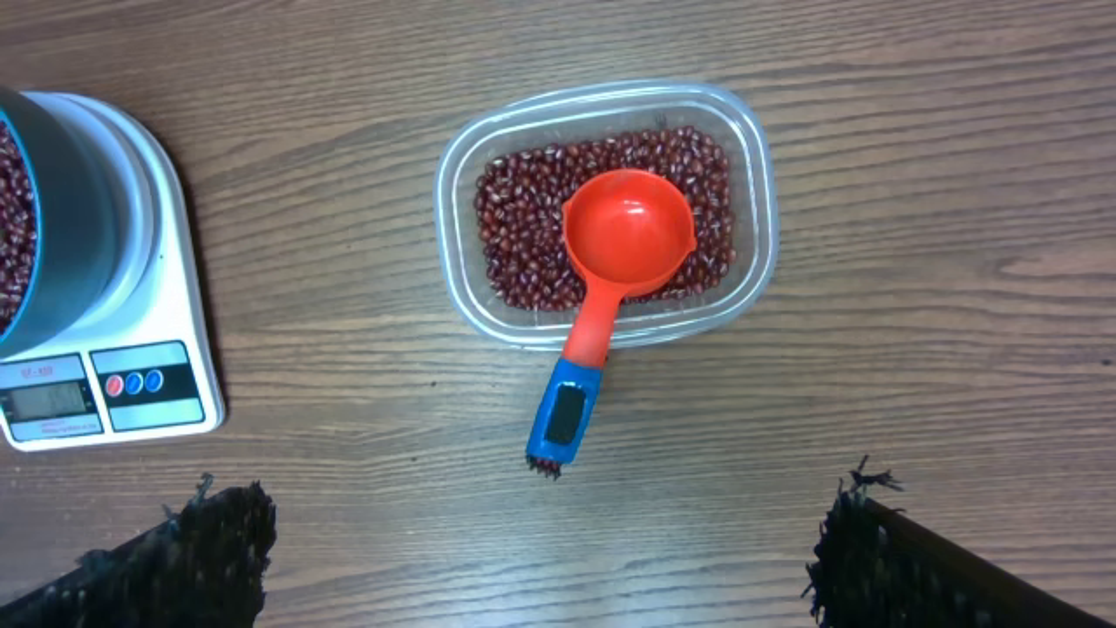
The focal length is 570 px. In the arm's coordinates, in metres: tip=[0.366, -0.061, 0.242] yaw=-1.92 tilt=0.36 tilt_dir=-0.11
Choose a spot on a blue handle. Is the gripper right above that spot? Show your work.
Blue handle: at (564, 416)
Where the gripper would land: (588, 359)
Offset right in the picture ≈ -0.010 m
Offset up in the picture ≈ -0.025 m
Picture right, in the arm's axes = (cos(yaw), sin(yaw)) = (cos(-1.92), sin(-1.92)) = (-0.342, -0.940)
Picture up, in the arm's axes = (-sin(yaw), cos(yaw)) = (0.940, -0.342)
Move = offset right * picture right + offset up * picture up = -0.010 * (-0.342, -0.940) + (-0.025) * (0.940, -0.342) = (-0.020, 0.018) m
New position = tip + move = (0.366, -0.061) + (-0.020, 0.018) = (0.346, -0.043) m
Distance to move = sqrt((-0.020)^2 + 0.018^2) = 0.027 m
Lined up (within 0.02 m)? 0.027 >= 0.02, so no
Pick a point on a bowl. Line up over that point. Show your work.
Bowl: at (590, 112)
Where the gripper would land: (588, 359)
Offset right in the picture ≈ 0.000 m
Offset up in the picture ≈ 0.115 m
Picture right, in the arm's axes = (cos(yaw), sin(yaw)) = (cos(-1.92), sin(-1.92)) = (-0.342, -0.940)
Picture up, in the arm's axes = (-sin(yaw), cos(yaw)) = (0.940, -0.342)
Move = offset right * picture right + offset up * picture up = 0.000 * (-0.342, -0.940) + 0.115 * (0.940, -0.342) = (0.108, -0.039) m
New position = tip + move = (0.366, -0.061) + (0.108, -0.039) = (0.474, -0.100) m
Distance to move = sqrt(0.108^2 + (-0.039)^2) = 0.115 m
Lined up to begin with (within 0.02 m)? 0.115 >= 0.02, so no
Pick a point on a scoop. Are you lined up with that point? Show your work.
Scoop: at (625, 211)
Where the gripper would land: (588, 359)
Offset right in the picture ≈ 0.017 m
Offset up in the picture ≈ 0.070 m
Picture right, in the arm's axes = (cos(yaw), sin(yaw)) = (cos(-1.92), sin(-1.92)) = (-0.342, -0.940)
Picture up, in the arm's axes = (-sin(yaw), cos(yaw)) = (0.940, -0.342)
Move = offset right * picture right + offset up * picture up = 0.017 * (-0.342, -0.940) + 0.070 * (0.940, -0.342) = (0.060, -0.040) m
New position = tip + move = (0.366, -0.061) + (0.060, -0.040) = (0.426, -0.101) m
Distance to move = sqrt(0.060^2 + (-0.040)^2) = 0.072 m
Lined up (within 0.02 m)? 0.072 >= 0.02, so no
